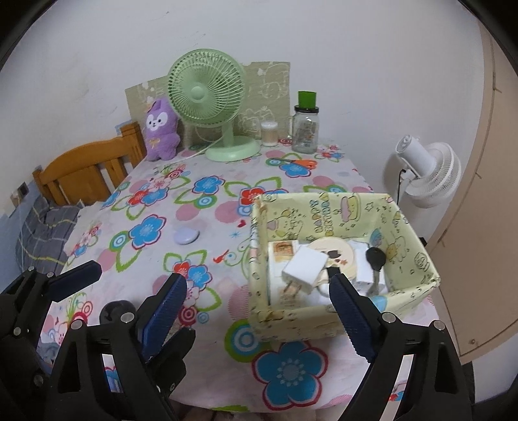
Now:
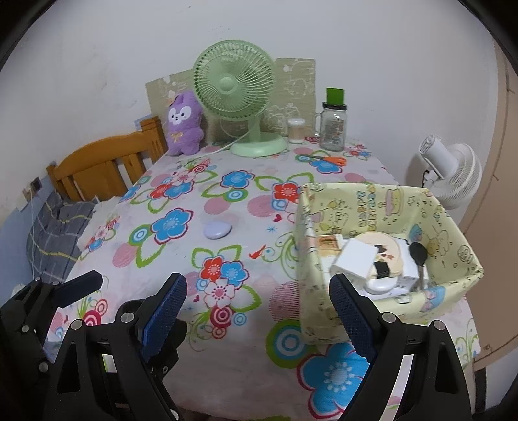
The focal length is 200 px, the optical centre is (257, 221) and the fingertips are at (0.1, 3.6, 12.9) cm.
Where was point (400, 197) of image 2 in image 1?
[357, 204]
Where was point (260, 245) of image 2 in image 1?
[224, 250]
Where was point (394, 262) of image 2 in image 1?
[347, 267]
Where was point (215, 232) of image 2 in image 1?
[185, 238]
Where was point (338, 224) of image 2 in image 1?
[294, 231]
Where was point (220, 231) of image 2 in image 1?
[189, 237]
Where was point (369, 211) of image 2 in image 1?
[324, 218]
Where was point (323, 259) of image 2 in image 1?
[276, 264]
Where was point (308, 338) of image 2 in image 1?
[257, 336]
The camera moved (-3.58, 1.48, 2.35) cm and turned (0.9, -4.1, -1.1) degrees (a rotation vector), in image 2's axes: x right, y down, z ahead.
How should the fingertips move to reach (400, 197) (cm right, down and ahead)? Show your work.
Match in image 1: (357, 204)
Lens distortion: too large to triangulate
Depth by eye: about 21.2 cm
Right of the camera: about 18.8 cm
Down from the camera: about -3.2 cm
From the fingertips = (right, down, depth) - fingertips = (18.8, -3.2, 21.2) - (0.1, 3.6, 12.9) = (18.7, -6.8, 8.3) cm
Between the fingers? no
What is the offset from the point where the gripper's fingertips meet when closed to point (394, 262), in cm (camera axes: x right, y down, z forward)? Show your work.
Match in image 1: (347, 267)
Lens distortion: too large to triangulate
Depth by eye: about 19.2 cm
Right of the camera: about 16.1 cm
Down from the camera: about 4.8 cm
From the fingertips = (right, down, depth) - fingertips = (16.1, 4.8, 19.2) - (0.1, 3.6, 12.9) = (16.0, 1.2, 6.3) cm
Between the fingers? no
